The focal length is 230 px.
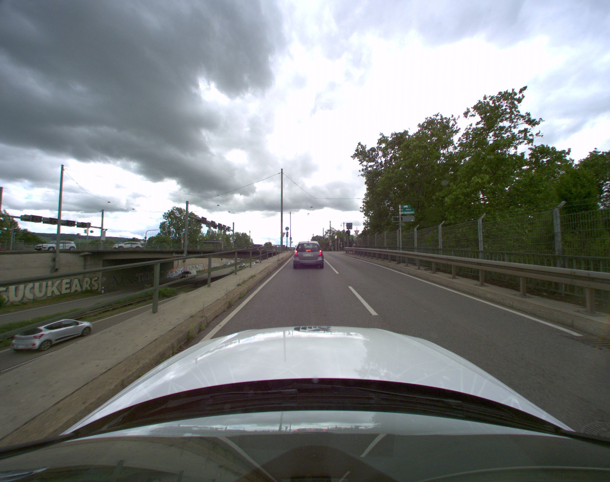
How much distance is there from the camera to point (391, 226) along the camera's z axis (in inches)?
786

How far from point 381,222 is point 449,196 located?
9419mm

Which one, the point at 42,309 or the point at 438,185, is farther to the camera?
the point at 42,309

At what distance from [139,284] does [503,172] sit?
189ft

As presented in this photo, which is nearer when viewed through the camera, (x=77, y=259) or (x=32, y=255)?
(x=32, y=255)

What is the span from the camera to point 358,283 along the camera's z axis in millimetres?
8072

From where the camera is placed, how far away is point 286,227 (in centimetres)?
3532

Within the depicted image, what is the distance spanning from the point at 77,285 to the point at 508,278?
49.0 m

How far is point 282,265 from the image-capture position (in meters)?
14.7

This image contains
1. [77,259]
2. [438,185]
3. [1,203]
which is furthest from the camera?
[1,203]

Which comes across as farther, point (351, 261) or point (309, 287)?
point (351, 261)

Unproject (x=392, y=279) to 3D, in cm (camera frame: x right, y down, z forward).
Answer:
(323, 153, 885)

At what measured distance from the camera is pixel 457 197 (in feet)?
41.7

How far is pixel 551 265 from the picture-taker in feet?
18.3

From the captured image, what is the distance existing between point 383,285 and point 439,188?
43.3ft

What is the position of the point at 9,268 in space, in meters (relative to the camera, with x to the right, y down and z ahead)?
(-34.45, 3.22, 26.19)

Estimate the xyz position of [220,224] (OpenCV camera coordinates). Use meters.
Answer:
(-19.55, -3.18, 50.11)

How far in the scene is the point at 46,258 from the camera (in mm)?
29901

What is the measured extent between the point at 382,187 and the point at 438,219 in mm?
4427

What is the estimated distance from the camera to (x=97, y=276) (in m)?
37.2

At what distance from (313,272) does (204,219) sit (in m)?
36.9

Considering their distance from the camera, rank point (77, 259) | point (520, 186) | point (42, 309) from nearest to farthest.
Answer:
point (520, 186), point (42, 309), point (77, 259)

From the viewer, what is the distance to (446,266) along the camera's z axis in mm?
9863
